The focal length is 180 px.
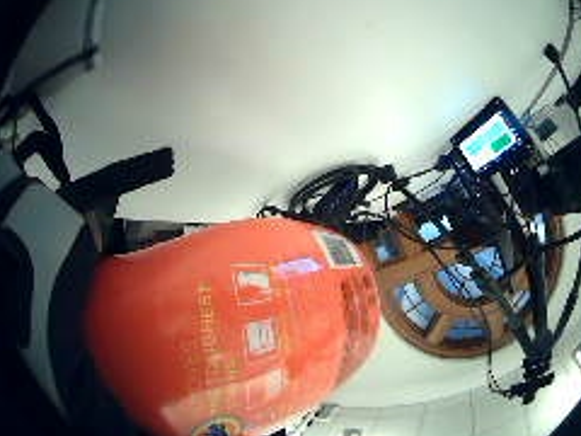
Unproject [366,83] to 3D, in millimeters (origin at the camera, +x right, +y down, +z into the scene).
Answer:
(59, -109, 115)

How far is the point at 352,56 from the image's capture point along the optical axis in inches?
3.57

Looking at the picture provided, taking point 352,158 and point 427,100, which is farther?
point 352,158

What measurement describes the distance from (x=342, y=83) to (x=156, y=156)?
14.7 centimetres

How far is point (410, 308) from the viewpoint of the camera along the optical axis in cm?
213.3

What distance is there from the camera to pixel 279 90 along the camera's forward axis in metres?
0.107

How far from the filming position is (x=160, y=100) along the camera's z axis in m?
0.083

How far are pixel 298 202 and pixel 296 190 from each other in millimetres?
19

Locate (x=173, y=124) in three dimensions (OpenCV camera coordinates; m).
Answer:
(-0.081, -0.060, 0.103)

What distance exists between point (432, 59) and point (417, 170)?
32.3 cm

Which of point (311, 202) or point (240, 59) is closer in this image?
point (240, 59)

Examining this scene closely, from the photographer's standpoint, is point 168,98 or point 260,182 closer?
point 168,98

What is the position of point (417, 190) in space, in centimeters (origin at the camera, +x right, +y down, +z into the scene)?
(47.4, -9.9, 57.9)

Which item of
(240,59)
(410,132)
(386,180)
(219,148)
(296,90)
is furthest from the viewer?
(386,180)

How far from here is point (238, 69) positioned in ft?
0.276

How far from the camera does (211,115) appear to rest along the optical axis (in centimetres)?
10.9

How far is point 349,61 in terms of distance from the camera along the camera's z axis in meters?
0.095

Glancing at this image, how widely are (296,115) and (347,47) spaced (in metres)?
0.064

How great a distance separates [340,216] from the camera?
27.4 cm

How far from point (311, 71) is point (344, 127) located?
0.250 ft

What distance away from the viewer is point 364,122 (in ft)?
0.531

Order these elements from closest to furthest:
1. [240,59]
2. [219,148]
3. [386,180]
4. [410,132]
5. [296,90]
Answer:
1. [240,59]
2. [296,90]
3. [219,148]
4. [410,132]
5. [386,180]

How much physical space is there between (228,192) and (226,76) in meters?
0.136
